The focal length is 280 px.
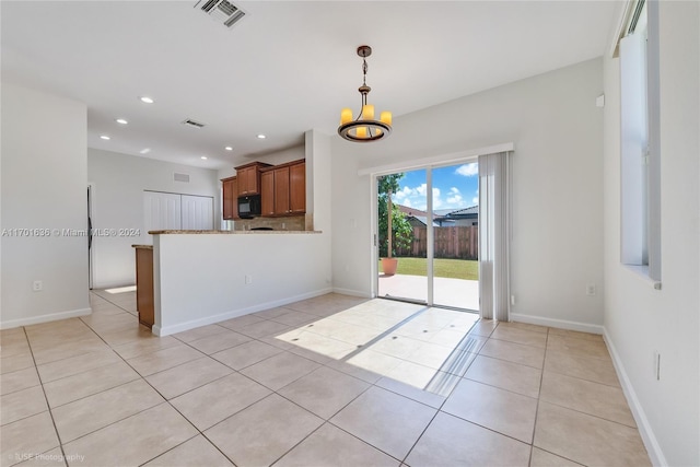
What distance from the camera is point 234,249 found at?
3.70m

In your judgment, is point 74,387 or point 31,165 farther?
point 31,165

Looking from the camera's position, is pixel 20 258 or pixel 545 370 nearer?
pixel 545 370

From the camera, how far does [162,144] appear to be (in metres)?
5.62

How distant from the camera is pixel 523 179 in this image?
3.32m

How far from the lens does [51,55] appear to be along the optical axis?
2.78m

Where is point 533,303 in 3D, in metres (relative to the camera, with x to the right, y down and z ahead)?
(2.16, 0.83, 3.29)

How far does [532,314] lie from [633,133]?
2.10m

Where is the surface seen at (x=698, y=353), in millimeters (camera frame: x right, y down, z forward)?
(1179, 407, 941)

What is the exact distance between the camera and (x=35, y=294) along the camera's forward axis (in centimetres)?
352

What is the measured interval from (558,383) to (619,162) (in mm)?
1741

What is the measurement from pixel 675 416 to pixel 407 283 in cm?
367

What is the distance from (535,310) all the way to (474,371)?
5.31 ft

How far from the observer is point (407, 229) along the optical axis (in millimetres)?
4477

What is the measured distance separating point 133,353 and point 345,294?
122 inches

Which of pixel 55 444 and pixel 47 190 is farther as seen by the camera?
pixel 47 190

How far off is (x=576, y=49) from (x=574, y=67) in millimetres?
286

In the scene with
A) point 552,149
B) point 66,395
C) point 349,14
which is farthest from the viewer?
point 552,149

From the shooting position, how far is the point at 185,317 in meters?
3.19

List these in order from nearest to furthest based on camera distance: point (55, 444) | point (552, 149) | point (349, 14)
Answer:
1. point (55, 444)
2. point (349, 14)
3. point (552, 149)

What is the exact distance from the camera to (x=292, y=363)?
2.36m

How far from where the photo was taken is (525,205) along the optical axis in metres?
3.31

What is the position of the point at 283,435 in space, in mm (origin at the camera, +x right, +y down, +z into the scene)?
(-360, 1102, 1515)
